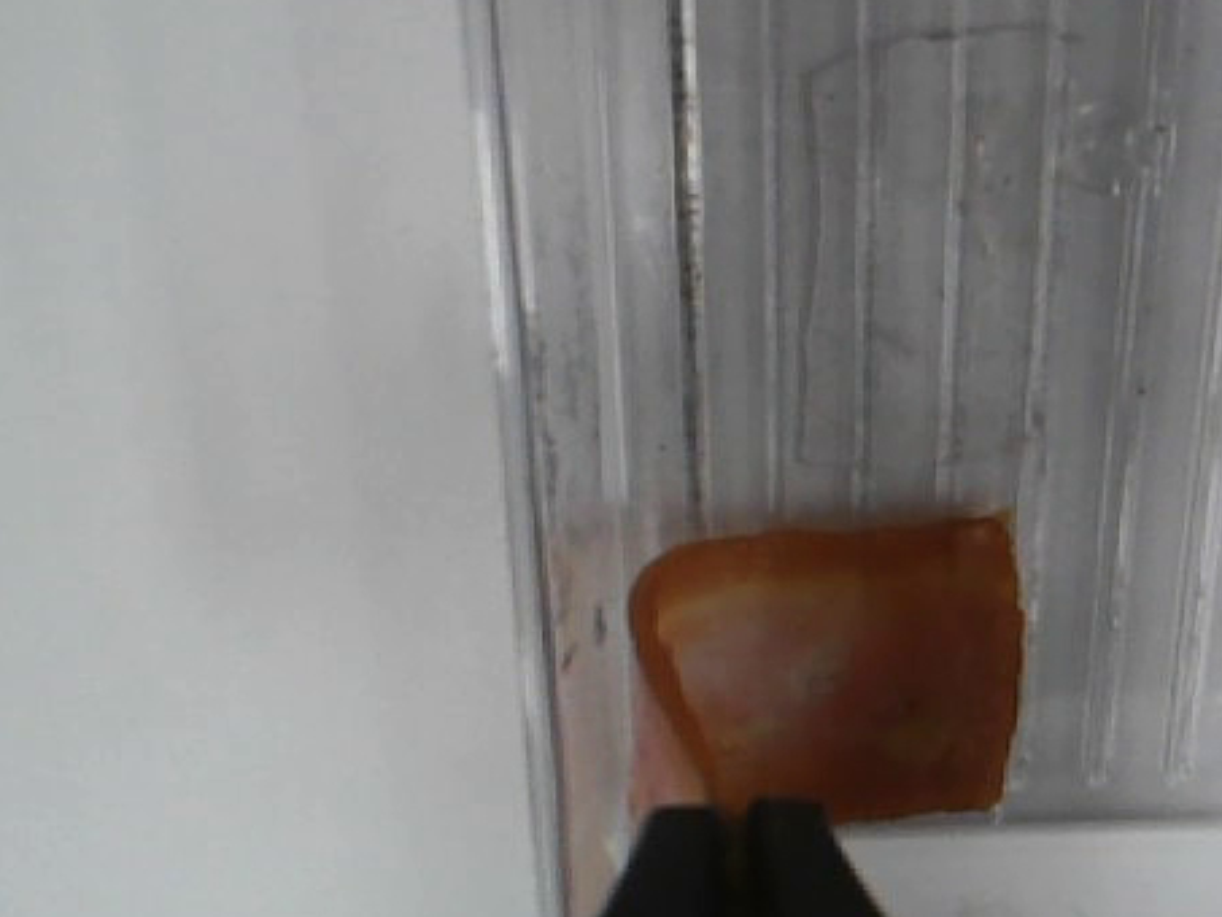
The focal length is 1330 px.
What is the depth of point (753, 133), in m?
0.157
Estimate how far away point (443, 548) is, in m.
0.174
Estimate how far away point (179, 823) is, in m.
0.187
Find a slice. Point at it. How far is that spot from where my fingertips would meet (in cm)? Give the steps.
Where the fingertips would meet: at (720, 900), depth: about 12.1 cm
Slice: at (837, 670), depth: about 17.5 cm
Ahead = object depth - fingertip depth = 17.5 - 12.1 = 5.4 cm
Right of the fingertips: about 1.5 cm
Down from the fingertips: about -1.6 cm
Total distance = sqrt(ahead^2 + right^2 + down^2) = sqrt(5.4^2 + 1.5^2 + (-1.6)^2) = 5.8 cm
